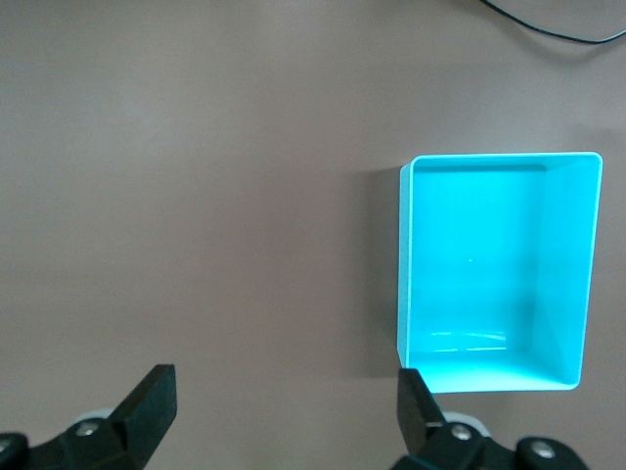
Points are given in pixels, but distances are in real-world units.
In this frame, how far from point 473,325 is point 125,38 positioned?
68.0cm

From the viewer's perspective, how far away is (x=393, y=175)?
0.568 meters

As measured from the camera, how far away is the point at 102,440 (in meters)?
0.101

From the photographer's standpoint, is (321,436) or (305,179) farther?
(321,436)

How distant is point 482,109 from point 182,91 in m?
0.440

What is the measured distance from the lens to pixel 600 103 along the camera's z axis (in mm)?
551

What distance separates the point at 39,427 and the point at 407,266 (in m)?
0.666

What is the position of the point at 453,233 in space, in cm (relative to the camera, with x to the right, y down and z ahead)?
(21.2, -0.5, 58.1)

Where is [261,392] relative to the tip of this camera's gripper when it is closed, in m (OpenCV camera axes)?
(-0.078, 0.198, 0.462)

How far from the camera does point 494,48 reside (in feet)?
1.766

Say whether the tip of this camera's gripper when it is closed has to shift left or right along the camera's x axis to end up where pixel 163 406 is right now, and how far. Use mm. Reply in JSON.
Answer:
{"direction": "left", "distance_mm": 45}

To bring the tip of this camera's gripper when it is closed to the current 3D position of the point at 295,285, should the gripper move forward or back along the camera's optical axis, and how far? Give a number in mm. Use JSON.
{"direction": "forward", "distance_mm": 431}

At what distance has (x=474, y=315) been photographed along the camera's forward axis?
0.604 m

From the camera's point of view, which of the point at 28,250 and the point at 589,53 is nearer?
the point at 589,53

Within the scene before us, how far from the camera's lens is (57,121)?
0.554 m

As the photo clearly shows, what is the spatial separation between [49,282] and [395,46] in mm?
640

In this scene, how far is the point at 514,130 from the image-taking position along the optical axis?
558 millimetres

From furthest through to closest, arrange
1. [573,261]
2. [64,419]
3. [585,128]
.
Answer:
[64,419], [585,128], [573,261]

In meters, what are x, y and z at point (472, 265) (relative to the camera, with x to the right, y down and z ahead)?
(0.246, 0.046, 0.589)

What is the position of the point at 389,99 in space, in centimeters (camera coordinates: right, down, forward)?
(10.8, -20.0, 54.9)

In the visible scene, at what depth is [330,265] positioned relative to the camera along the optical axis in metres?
0.590

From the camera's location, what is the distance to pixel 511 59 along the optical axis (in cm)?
54.1

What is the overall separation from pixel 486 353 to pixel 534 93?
1.330ft

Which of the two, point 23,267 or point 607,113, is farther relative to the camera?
point 23,267

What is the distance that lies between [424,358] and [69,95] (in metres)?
0.668

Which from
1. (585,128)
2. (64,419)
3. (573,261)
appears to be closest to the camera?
(573,261)

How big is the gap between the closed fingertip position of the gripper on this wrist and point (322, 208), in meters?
0.425
